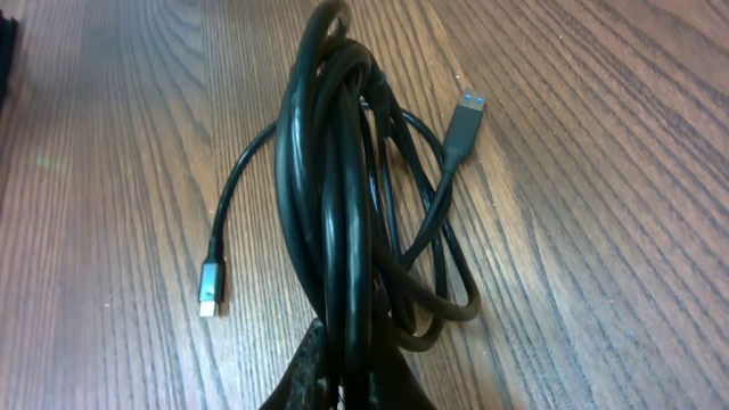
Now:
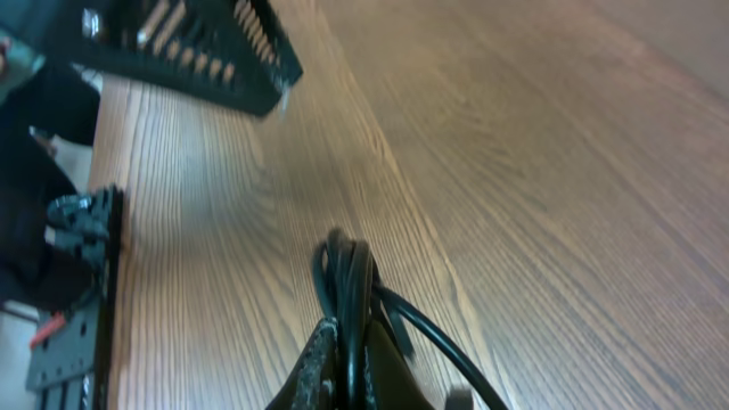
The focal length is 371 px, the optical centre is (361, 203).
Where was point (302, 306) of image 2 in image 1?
[221, 156]
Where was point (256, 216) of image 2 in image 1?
[175, 36]
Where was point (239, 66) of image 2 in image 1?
moved
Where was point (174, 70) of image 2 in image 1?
moved
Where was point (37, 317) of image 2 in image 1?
out of view
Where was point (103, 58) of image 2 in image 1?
moved
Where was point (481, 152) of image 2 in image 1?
out of view
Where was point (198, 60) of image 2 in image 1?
out of view
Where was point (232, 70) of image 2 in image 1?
moved
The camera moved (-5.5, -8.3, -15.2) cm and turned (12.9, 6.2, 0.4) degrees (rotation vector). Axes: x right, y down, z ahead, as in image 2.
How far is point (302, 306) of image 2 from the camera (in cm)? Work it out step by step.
In image 1: (221, 156)
Lens distortion: small
With the camera's turn undone = (221, 156) rotated by (-12.9, -6.2, -0.4) degrees = (173, 241)
Shift in x = 173 - 302 = -129 px
Pixels from centre = 173 - 361 = -188 px
Depth = (focal length × move right - pixels from centre × move ahead) / shift = (371 × (-5.5) - (-188) × (-15.2)) / (-129) = (-2040.5 - 2857.6) / (-129) = -4898.1 / (-129) = 38.0 cm
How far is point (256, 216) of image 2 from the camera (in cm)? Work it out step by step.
In image 1: (175, 36)
Lens distortion: small
With the camera's turn undone = (175, 36) rotated by (-12.9, -6.2, -0.4) degrees = (137, 123)
Shift in x = 137 - 256 = -119 px
Pixels from centre = 137 - 361 = -224 px
Depth = (focal length × move right - pixels from centre × move ahead) / shift = (371 × (-5.5) - (-224) × (-15.2)) / (-119) = (-2040.5 - 3404.8) / (-119) = -5445.3 / (-119) = 45.8 cm
